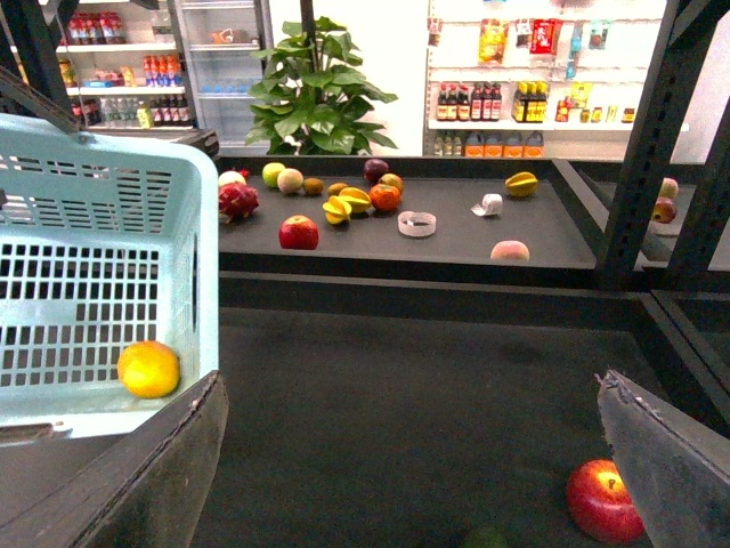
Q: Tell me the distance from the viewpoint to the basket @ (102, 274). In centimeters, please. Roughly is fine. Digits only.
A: 56
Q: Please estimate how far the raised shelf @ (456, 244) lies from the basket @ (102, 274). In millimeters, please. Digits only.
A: 766
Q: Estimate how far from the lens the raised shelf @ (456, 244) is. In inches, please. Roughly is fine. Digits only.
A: 43
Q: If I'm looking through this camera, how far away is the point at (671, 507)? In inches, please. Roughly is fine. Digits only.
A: 3
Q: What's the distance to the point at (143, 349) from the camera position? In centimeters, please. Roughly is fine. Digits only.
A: 50
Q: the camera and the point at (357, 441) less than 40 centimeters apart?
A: No
